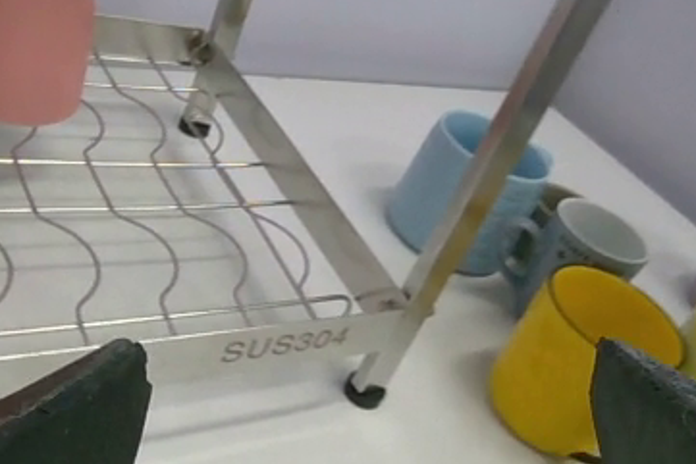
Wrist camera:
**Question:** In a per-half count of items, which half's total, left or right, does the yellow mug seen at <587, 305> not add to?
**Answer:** left

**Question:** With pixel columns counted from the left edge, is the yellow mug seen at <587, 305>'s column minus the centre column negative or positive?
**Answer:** positive

